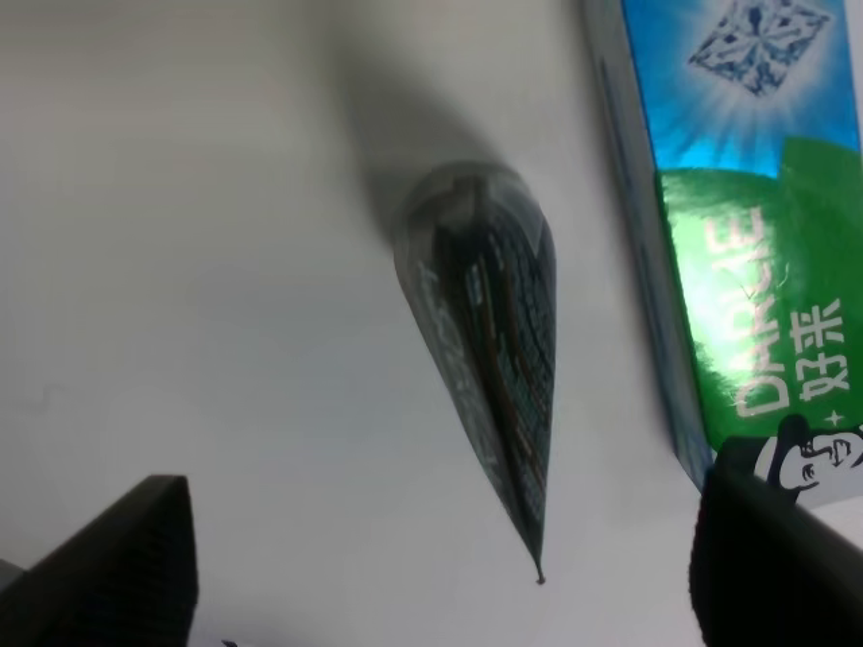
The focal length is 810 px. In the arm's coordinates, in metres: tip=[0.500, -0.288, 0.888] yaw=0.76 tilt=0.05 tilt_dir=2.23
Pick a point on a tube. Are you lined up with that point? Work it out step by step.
Tube: at (492, 339)
Spot straight below the gripper: (449, 395)
Gap right in the image ≈ 0.008 m
Gap up in the image ≈ 0.013 m
Image right, in the arm's axes = (cos(yaw), sin(yaw)) = (cos(0.76), sin(0.76)) = (0.725, 0.689)
Image up, in the arm's axes = (-sin(yaw), cos(yaw)) = (-0.689, 0.725)
Move = gap right * image right + gap up * image up = 0.008 * (0.725, 0.689) + 0.013 * (-0.689, 0.725) = (-0.003, 0.015) m
Goal = tip + move = (0.500, -0.288) + (-0.003, 0.015) = (0.497, -0.273) m
Length of the move = sqrt((-0.003)^2 + 0.015^2) = 0.015 m
Lined up (within 0.02 m)? 0.015 < 0.02, so yes
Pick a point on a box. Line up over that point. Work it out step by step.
Box: at (728, 202)
Spot straight below the gripper: (449, 395)
Gap right in the image ≈ 0.078 m
Gap up in the image ≈ 0.025 m
Image right, in the arm's axes = (cos(yaw), sin(yaw)) = (cos(0.76), sin(0.76)) = (0.725, 0.689)
Image up, in the arm's axes = (-sin(yaw), cos(yaw)) = (-0.689, 0.725)
Move = gap right * image right + gap up * image up = 0.078 * (0.725, 0.689) + 0.025 * (-0.689, 0.725) = (0.039, 0.072) m
Goal = tip + move = (0.500, -0.288) + (0.039, 0.072) = (0.539, -0.216) m
Length of the move = sqrt(0.039^2 + 0.072^2) = 0.082 m
Lined up before the move (within 0.02 m)? 0.082 >= 0.02, so no
